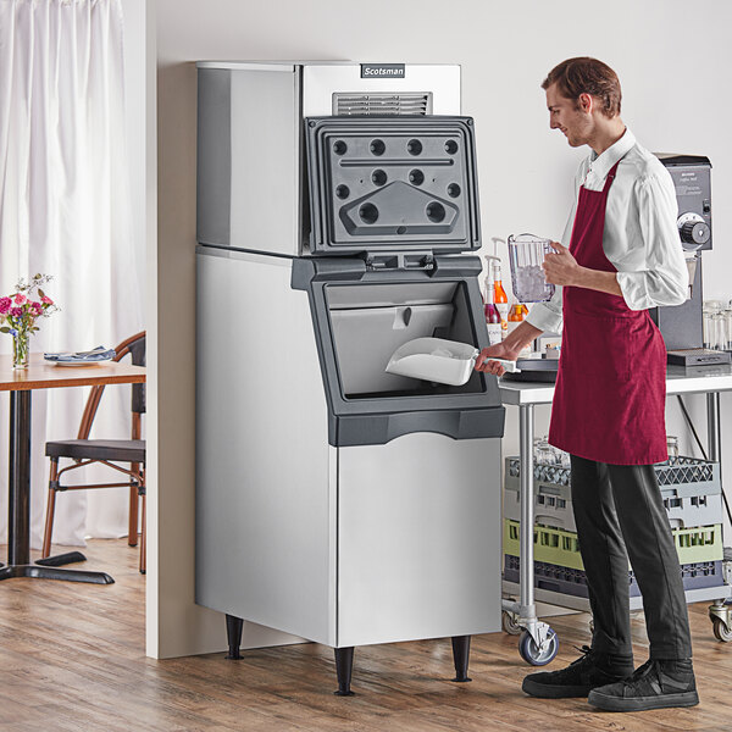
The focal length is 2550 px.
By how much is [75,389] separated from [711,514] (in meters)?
3.41

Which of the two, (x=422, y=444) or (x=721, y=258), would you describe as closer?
(x=422, y=444)

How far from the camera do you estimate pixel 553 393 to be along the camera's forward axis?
249 inches

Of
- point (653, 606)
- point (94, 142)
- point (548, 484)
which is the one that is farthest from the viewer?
point (94, 142)

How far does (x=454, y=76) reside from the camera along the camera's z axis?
6.37m

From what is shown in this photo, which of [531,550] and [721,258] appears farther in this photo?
[721,258]

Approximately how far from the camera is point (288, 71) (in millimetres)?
6065

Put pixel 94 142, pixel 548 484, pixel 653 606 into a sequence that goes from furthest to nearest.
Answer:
pixel 94 142
pixel 548 484
pixel 653 606

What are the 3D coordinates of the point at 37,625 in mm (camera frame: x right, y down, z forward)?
(-959, 756, 7433)

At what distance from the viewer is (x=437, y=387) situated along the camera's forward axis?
6.33 m

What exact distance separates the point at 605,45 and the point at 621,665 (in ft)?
7.34

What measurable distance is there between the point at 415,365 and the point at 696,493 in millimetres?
1217

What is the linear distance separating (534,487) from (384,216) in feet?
4.50

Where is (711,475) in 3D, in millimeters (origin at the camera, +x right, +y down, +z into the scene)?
(954, 301, 7027)

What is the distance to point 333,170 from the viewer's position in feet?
19.4

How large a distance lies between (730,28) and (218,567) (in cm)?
260

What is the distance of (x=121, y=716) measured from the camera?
5.85 m

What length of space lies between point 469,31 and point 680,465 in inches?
53.8

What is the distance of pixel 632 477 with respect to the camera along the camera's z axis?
19.0 ft

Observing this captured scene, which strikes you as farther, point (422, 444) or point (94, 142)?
point (94, 142)

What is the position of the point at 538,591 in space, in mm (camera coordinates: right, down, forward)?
(478, 623, 7060)

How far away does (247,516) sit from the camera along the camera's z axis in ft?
21.2

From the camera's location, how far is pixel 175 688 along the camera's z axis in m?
6.25
